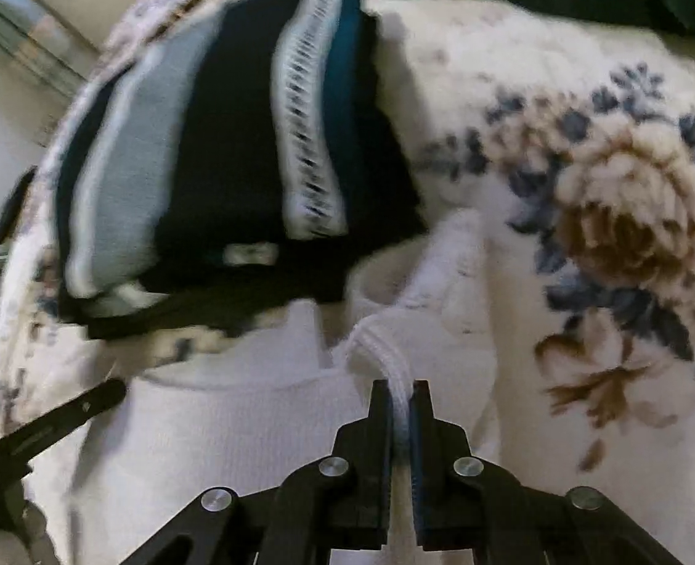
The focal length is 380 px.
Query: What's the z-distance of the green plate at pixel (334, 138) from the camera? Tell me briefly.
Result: No green plate in view, so I can't say.
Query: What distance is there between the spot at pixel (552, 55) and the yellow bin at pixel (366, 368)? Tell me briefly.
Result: This image doesn't seem to have a yellow bin in it.
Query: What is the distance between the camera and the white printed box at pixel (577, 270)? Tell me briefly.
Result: I'd need a view that shows the white printed box, and this one doesn't.
